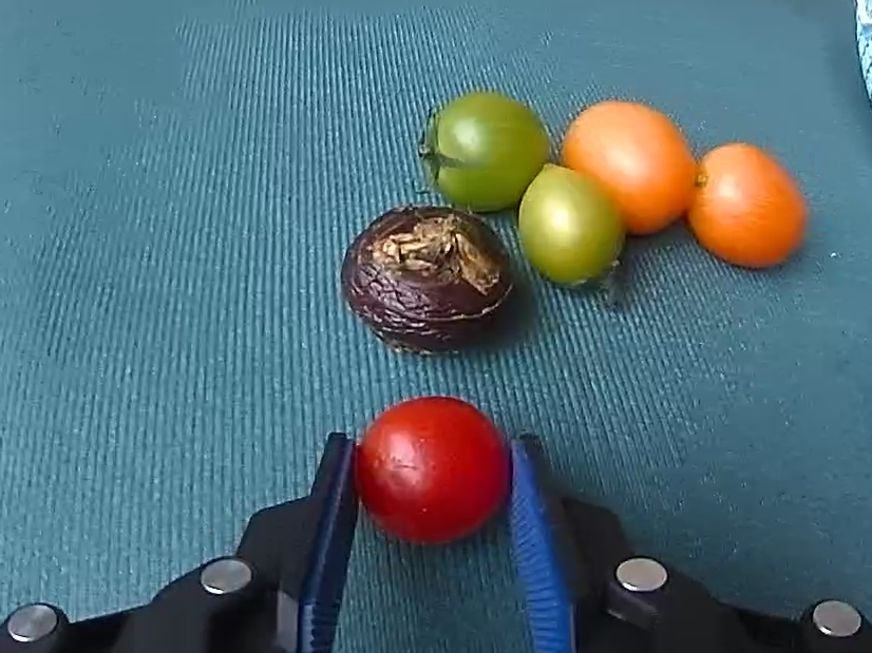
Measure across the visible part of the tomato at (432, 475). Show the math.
Physical size ≈ 2.9 cm
Edge pixels: (432, 397), (432, 544)
Size in pixels = 544 - 397 = 147 px
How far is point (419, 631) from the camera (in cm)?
11.8
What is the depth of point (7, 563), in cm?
10.9
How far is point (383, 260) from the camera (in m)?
0.148
